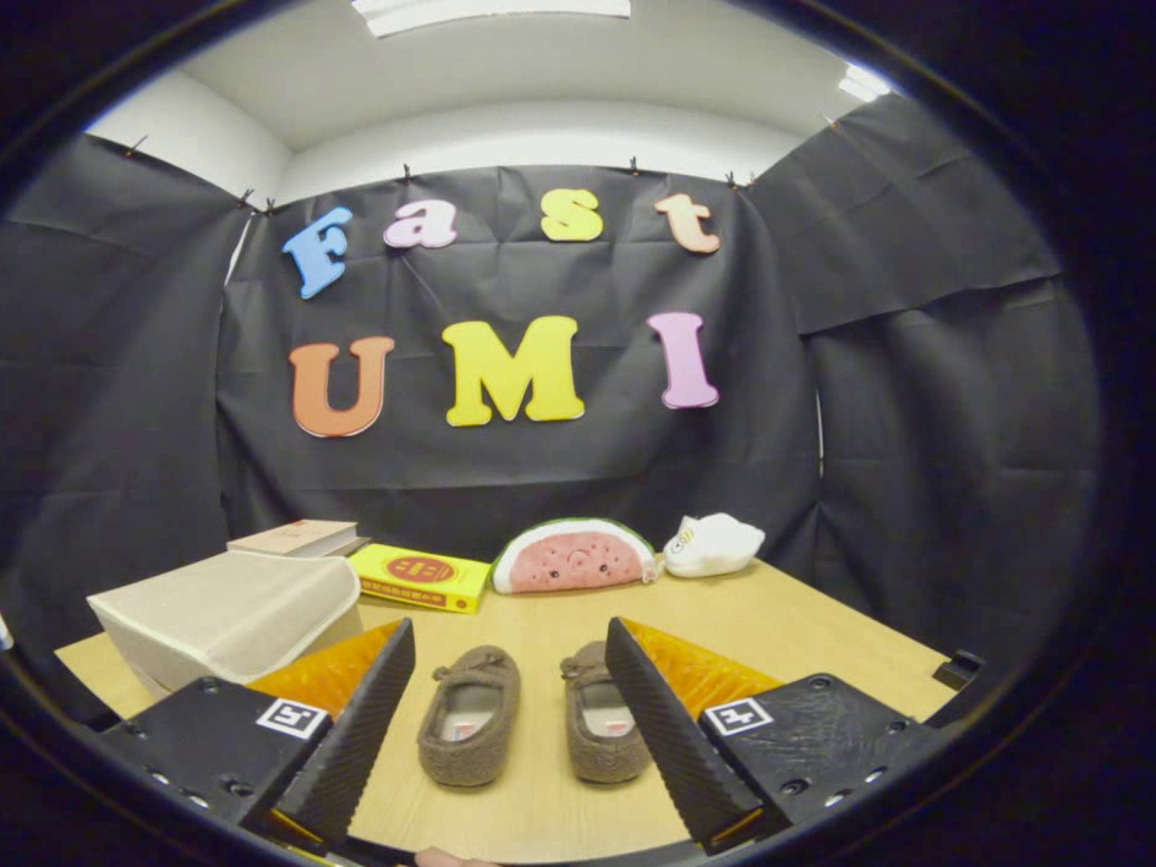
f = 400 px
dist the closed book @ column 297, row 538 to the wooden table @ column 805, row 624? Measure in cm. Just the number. 90.8
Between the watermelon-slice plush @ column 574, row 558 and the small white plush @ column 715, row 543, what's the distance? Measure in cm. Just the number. 26.3
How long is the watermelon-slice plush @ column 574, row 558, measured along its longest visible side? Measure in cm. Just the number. 28.1
